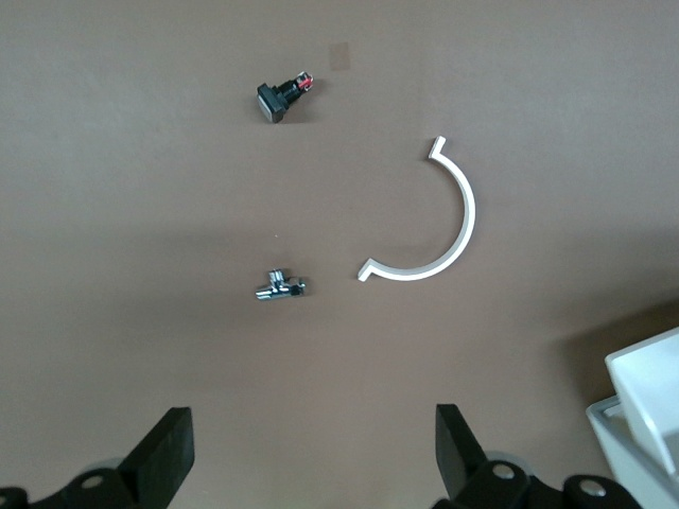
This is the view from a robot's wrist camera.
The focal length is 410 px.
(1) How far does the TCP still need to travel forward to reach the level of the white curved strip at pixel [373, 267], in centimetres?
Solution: 34.5 cm
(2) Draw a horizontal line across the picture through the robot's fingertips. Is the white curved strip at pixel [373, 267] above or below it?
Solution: above
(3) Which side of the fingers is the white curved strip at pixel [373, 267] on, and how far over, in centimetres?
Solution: 4.8 cm right
